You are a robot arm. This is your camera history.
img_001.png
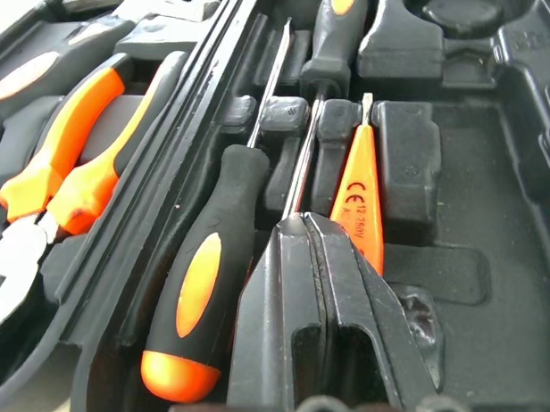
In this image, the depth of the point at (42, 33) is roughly 214 mm.
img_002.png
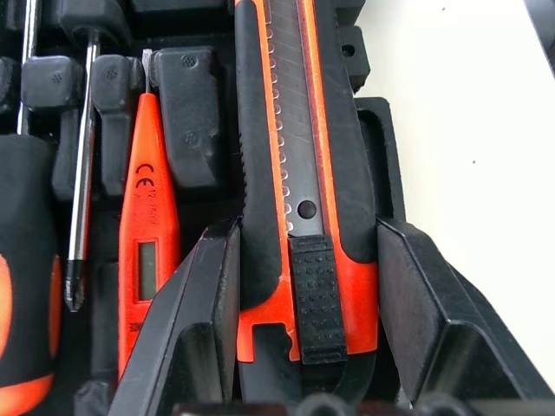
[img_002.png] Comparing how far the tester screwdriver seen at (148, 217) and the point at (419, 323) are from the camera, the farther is the tester screwdriver seen at (148, 217).
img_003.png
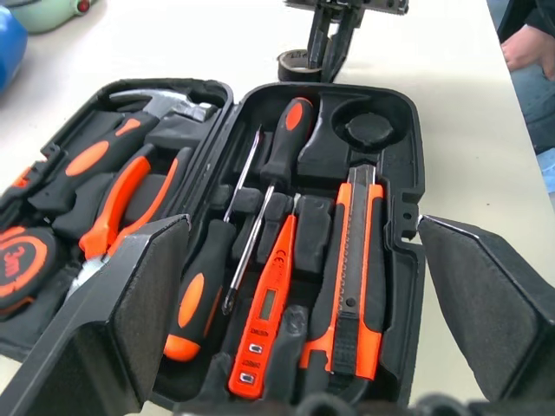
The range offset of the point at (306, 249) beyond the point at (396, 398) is 55 mm.
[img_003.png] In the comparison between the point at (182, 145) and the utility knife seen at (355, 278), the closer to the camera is the utility knife seen at (355, 278).
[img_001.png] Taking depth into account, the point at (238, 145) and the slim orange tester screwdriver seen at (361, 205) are 50 mm apart.
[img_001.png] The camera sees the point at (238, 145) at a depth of 131 mm.
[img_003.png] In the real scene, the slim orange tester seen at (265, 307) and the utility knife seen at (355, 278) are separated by 52 mm, point to point.
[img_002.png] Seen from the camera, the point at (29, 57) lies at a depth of 117 mm.
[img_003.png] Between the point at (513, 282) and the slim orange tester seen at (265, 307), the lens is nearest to the point at (513, 282).
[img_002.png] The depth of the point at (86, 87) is 116 mm.
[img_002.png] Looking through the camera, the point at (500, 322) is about 61 mm away.
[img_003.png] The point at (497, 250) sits 71 mm from the camera.
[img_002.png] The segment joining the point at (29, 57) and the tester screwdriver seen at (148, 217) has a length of 74 mm.
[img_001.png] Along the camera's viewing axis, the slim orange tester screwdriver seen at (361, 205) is 111 mm out.
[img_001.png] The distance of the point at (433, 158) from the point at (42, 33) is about 236 mm.
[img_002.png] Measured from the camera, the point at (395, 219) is 93 mm away.
